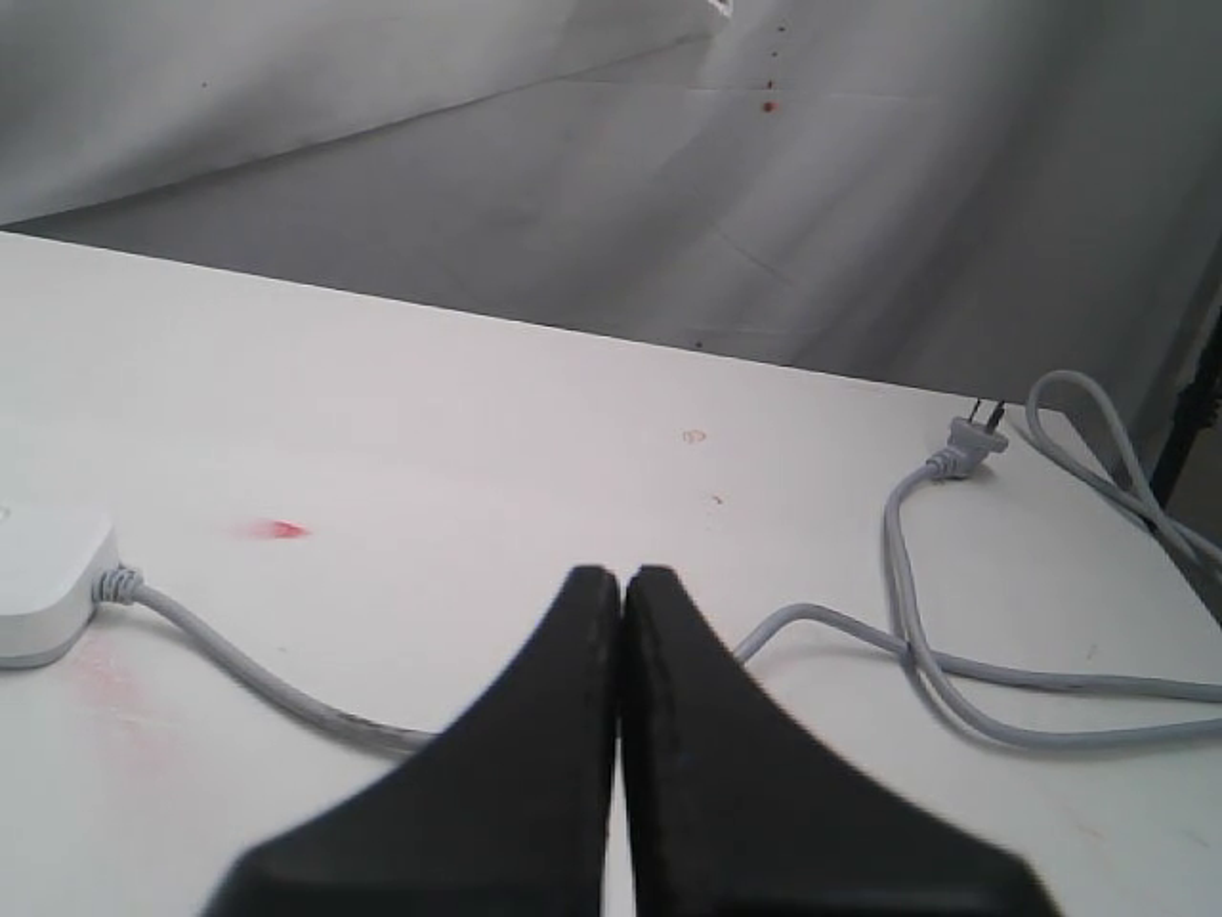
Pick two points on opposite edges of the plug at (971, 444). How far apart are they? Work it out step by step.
Actual size ≈ 3.6 cm
Edge pixels: (953, 418), (984, 462)
Size in pixels = √((984 − 953)² + (462 − 418)²) = 54 px
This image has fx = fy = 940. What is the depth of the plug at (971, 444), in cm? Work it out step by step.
Depth = focal length × actual size ÷ size in pixels = 940 × 3.6 ÷ 54 = 62.7 cm
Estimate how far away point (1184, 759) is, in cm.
40.6
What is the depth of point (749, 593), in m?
0.461
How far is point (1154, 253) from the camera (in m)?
1.014
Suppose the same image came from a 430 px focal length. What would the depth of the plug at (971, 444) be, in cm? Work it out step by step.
Depth = focal length × actual size ÷ size in pixels = 430 × 3.6 ÷ 54 = 28.7 cm
